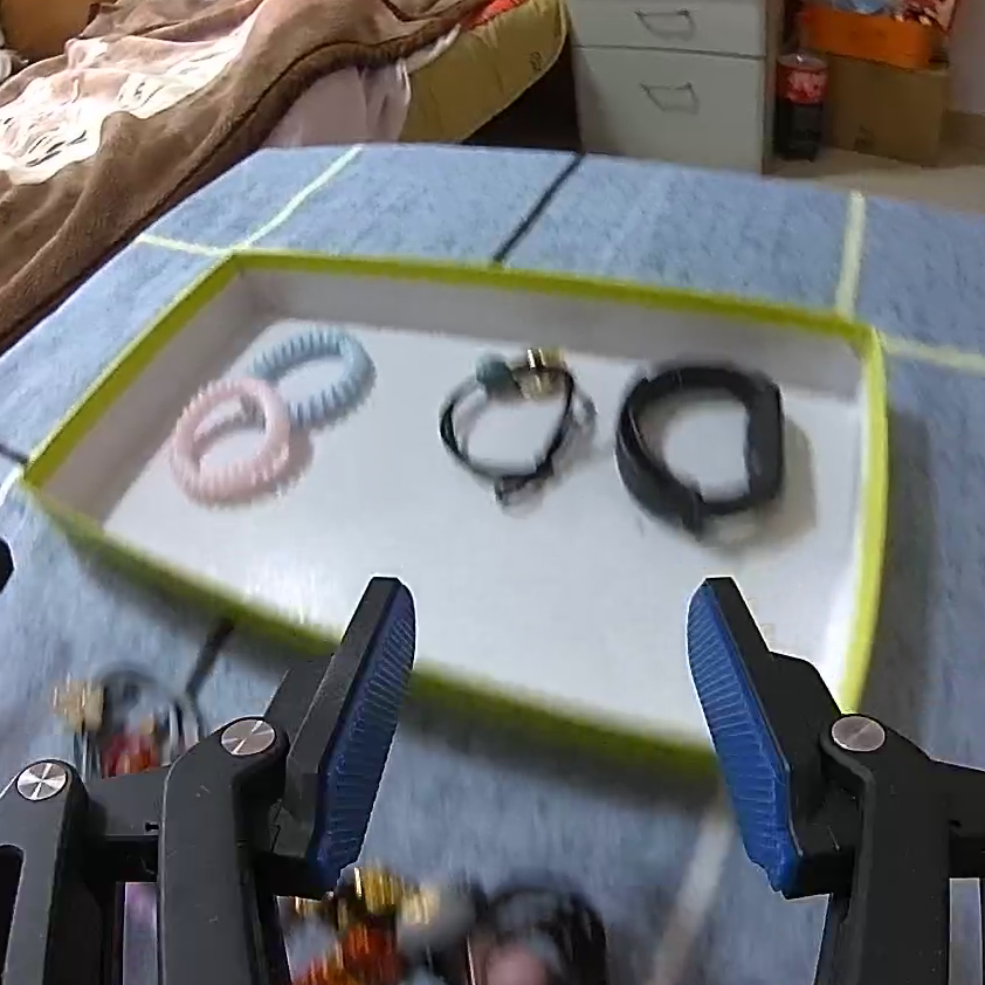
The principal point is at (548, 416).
> Give the pink bead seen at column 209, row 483's coordinates in the camera frame, in millimeters, with axes x right, y up, z backward.
[-121, -24, -240]
> In millimeters, what is the displacement from the camera's optical center to the black wristband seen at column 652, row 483? Use the axes x right, y up, z backward.
[31, -19, -210]
